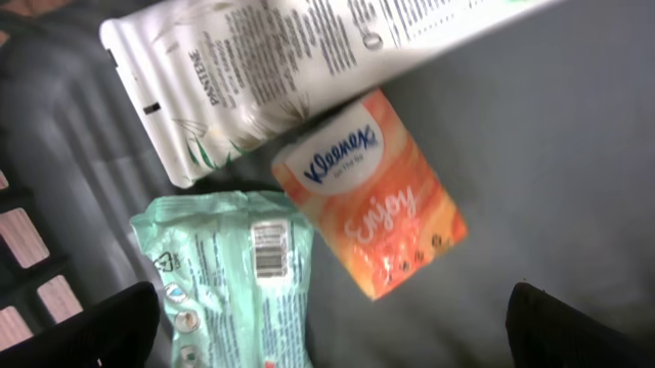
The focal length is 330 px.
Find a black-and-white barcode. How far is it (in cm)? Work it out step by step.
Pixel: (269, 231)
Edge pixels: (254, 250), (287, 247)
Size in pixels = √((287 - 254)² + (250 - 247)²) = 33 px
True size ≈ 1.5 cm
Distance = focal length · true size / size in pixels = 330 · 1.5 / 33 = 15.0 cm
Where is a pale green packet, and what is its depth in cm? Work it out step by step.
Pixel: (226, 240)
Edge pixels: (162, 280), (308, 280)
Size in pixels = 308 - 162 = 146 px
True size ≈ 6.6 cm
Distance = focal length · true size / size in pixels = 330 · 6.6 / 146 = 14.9 cm
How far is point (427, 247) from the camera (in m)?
0.137
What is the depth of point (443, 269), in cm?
17.5
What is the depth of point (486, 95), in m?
0.154
